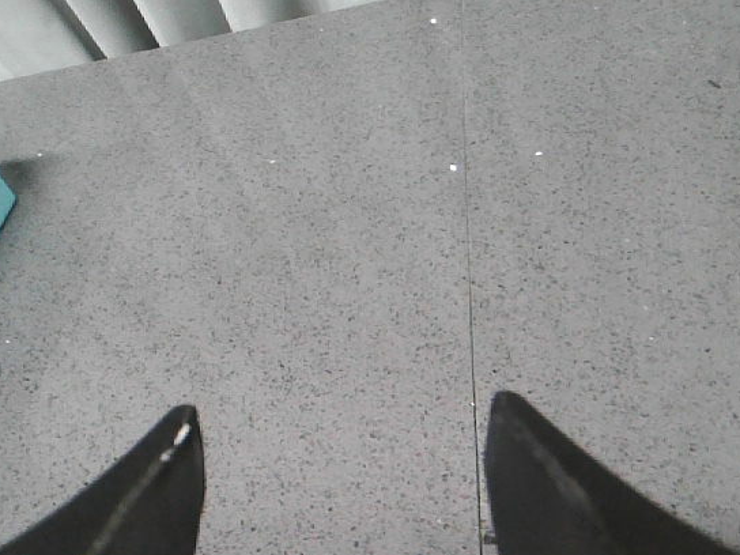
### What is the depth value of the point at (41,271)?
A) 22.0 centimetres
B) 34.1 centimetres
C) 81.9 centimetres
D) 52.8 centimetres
D

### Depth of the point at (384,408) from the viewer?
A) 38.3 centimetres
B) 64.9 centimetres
A

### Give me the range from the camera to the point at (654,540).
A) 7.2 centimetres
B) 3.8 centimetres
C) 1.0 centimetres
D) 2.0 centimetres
A

